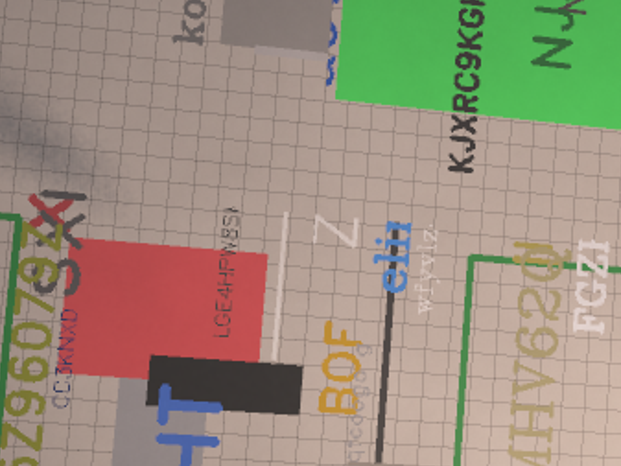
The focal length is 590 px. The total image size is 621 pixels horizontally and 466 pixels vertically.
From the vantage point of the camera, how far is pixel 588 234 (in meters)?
0.219

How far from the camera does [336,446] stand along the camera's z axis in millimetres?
208

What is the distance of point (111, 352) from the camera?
0.216m

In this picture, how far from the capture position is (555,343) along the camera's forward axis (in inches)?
8.37

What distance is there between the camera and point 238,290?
0.718ft

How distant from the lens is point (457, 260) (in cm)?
21.9

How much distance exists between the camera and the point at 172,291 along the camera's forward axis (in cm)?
21.9

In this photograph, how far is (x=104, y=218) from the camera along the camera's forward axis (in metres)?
0.224
